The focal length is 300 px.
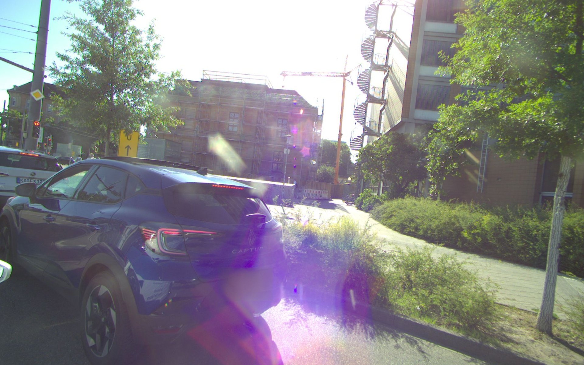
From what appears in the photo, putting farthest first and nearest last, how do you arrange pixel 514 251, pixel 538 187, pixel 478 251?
pixel 538 187, pixel 478 251, pixel 514 251

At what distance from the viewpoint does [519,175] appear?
17.0m

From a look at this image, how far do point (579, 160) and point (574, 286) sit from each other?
421cm

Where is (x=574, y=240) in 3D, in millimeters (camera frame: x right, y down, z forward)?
(7222, 1230, 7709)

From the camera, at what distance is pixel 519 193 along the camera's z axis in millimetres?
16806

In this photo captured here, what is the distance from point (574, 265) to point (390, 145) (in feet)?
57.8

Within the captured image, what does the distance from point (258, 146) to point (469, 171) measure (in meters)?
24.4

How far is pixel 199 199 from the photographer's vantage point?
245 cm

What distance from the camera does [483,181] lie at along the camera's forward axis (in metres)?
19.5

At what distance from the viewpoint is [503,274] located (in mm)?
6758

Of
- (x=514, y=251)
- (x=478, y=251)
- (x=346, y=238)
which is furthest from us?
(x=478, y=251)

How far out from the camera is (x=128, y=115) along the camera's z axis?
895cm

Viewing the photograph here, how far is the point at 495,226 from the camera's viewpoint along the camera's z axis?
357 inches

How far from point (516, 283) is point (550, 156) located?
3.70 metres

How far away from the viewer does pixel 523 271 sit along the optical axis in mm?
7255

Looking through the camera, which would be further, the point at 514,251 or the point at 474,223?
the point at 474,223

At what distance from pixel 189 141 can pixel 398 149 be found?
1087 inches

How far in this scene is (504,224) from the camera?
9.18 m

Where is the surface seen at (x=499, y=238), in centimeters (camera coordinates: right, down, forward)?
(607, 135, 885)

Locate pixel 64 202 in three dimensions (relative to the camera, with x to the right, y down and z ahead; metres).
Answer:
(-2.33, 0.12, 3.05)

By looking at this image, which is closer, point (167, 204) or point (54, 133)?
point (167, 204)

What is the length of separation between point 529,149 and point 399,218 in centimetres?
929
